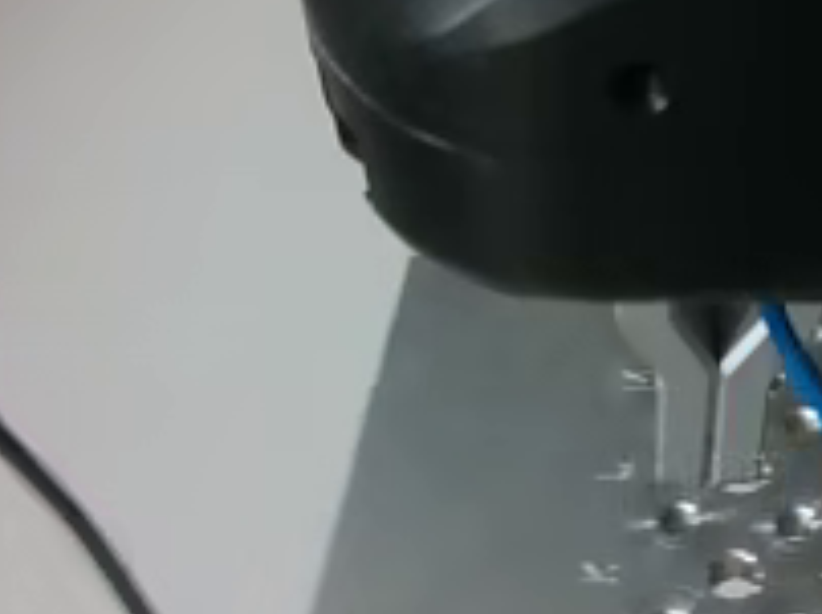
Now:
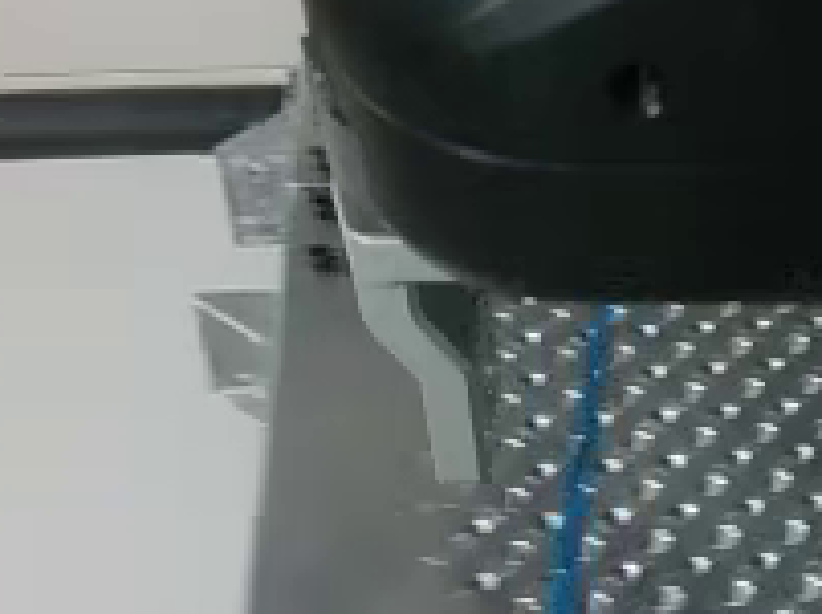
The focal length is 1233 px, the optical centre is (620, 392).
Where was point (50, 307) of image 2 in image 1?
out of view
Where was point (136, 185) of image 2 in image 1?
out of view
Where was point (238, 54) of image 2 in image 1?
out of view
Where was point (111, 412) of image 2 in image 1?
out of view
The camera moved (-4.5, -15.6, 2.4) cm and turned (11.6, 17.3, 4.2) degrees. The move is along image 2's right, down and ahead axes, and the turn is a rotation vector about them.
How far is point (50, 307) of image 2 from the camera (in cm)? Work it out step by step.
In image 1: out of view, so can't triangulate
Depth ≈ 44.1 cm
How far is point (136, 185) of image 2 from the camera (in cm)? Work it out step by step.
In image 1: out of view, so can't triangulate
Depth ≈ 50.5 cm
